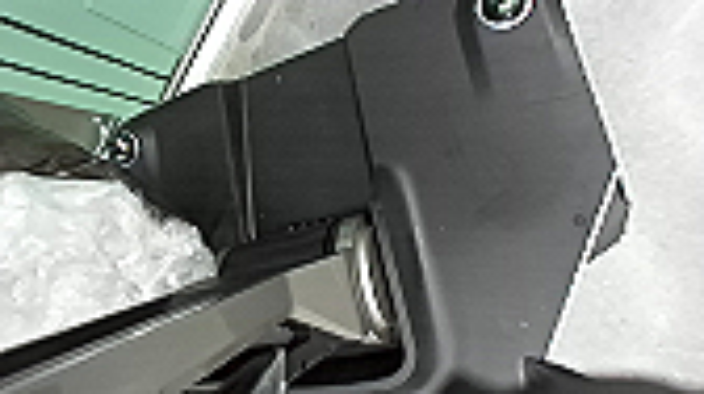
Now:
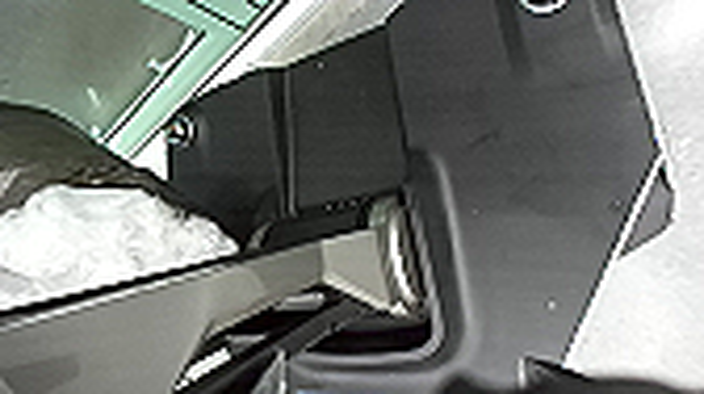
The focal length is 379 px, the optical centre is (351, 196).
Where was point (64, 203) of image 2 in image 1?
[29, 192]
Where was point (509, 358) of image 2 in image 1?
[502, 360]
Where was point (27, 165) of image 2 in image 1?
out of view
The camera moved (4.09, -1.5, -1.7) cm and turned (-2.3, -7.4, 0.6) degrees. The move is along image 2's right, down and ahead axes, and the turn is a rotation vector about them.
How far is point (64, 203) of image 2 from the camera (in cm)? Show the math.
Same point in image 1: (29, 192)
Lens distortion: small
Without the rotation = (29, 192) rotated by (2.3, 7.4, -0.6) degrees = (105, 181)
Shift in x = 105 - 64 = 41 px
Pixels from centre = 105 - 351 = -246 px
Depth = (focal length * move right - pixels from centre * move ahead) / shift = (379 * 4.09 - (-246) * (-1.7)) / 41 = (1550.11 - 418.2) / 41 = 1131.91 / 41 = 27.6 cm
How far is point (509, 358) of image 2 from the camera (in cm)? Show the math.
Same point in image 1: (502, 360)
Lens distortion: small
Without the rotation = (502, 360) rotated by (2.3, 7.4, -0.6) degrees = (561, 350)
Shift in x = 561 - 509 = 52 px
Pixels from centre = 561 - 351 = 210 px
Depth = (focal length * move right - pixels from centre * move ahead) / shift = (379 * 4.09 - 210 * (-1.7)) / 52 = (1550.11 - (-357)) / 52 = 1907.11 / 52 = 36.7 cm
